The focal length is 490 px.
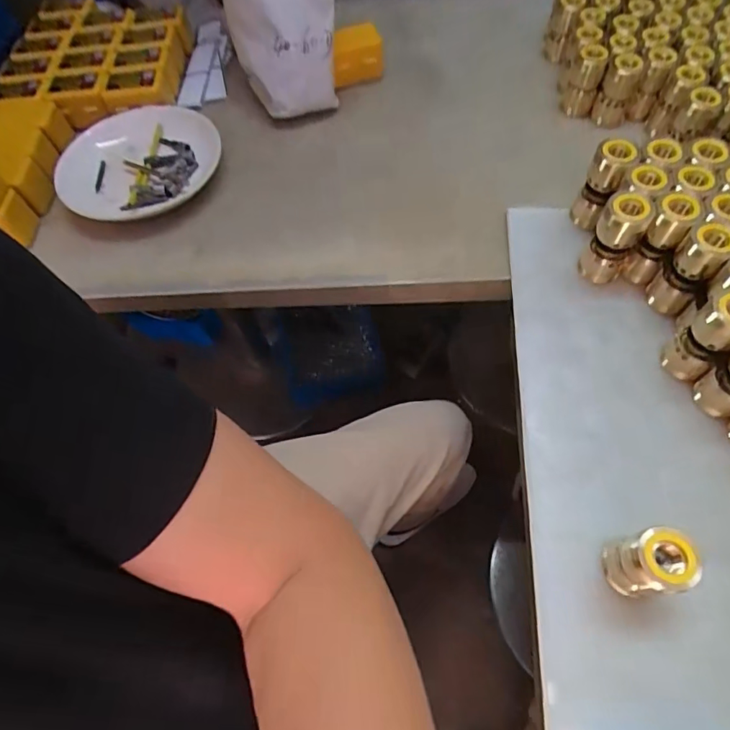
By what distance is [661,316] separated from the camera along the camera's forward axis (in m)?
0.48

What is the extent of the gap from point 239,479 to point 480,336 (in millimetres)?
1047

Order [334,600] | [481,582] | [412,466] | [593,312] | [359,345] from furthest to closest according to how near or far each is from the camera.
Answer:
[359,345] → [481,582] → [412,466] → [593,312] → [334,600]

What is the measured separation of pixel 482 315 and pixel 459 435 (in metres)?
0.60

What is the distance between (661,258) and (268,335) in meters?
0.95

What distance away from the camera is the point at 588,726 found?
34.2 centimetres

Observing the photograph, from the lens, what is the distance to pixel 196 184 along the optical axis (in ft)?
1.97

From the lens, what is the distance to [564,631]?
37.8 cm

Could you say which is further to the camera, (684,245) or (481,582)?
(481,582)

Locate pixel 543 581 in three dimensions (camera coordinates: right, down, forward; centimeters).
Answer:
(14.5, 17.6, 39.7)

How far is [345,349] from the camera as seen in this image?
123.2 cm

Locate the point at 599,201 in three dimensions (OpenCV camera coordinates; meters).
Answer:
(0.247, -0.173, 0.515)

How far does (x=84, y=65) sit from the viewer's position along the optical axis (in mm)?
661

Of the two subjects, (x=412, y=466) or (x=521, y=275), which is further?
(x=412, y=466)

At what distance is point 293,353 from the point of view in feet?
4.03

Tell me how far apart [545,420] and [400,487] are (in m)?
0.24

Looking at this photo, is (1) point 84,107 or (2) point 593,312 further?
(1) point 84,107

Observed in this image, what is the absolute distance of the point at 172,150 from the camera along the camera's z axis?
2.059ft

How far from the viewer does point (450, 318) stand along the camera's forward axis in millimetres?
1196

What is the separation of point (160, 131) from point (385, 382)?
77.3cm

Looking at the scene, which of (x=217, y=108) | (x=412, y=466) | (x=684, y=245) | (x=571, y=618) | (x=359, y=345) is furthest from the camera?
(x=359, y=345)

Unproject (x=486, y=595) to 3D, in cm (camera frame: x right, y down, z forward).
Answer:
(24.8, 47.2, 99.9)

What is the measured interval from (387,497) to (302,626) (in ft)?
1.25
